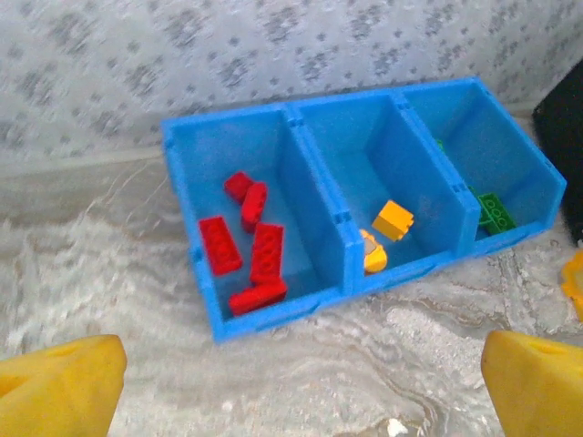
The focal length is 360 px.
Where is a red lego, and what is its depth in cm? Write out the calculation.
Position in the image: (225, 259)
Opposite edges: (211, 218), (229, 272)
Apparent span = sqrt((229 - 211)^2 + (272 - 218)^2) = 57 px
True span: about 6.5 cm
Distance from the camera = focal length * true span / apparent span = 360 * 6.5 / 57 = 41.1 cm
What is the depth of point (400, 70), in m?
0.56
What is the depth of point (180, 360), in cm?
38.0
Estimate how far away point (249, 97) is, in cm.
51.8
